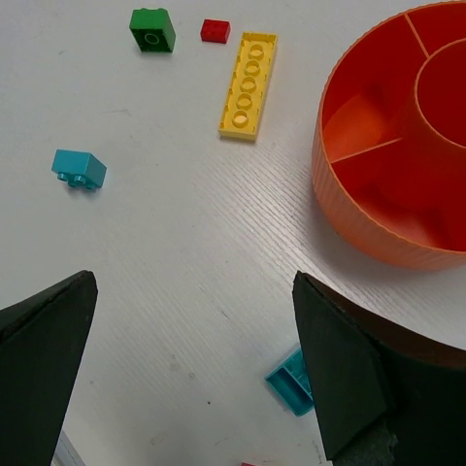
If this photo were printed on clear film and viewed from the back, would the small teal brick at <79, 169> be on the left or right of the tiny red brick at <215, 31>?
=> Right.
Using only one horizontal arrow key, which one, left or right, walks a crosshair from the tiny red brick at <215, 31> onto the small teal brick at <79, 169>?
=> Left.
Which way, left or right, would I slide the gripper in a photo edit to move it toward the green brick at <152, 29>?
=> Left.
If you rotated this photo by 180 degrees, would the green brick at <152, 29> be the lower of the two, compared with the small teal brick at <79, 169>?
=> Yes.
